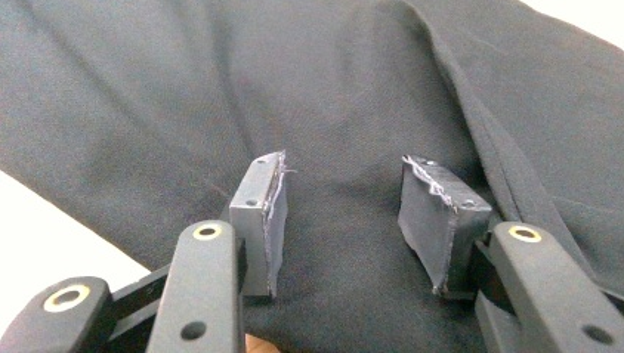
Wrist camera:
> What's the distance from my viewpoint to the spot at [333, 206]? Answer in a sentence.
The depth is 13 cm.
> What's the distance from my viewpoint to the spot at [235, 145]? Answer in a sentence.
The depth is 14 cm.
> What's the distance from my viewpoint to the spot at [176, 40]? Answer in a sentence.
The depth is 17 cm.
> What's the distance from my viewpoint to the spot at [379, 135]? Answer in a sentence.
The depth is 15 cm.
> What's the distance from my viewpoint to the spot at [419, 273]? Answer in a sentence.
The depth is 11 cm.
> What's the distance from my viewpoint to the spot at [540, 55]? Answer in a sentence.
The depth is 19 cm.
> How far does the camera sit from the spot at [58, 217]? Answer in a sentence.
The spot at [58, 217] sits about 11 cm away.
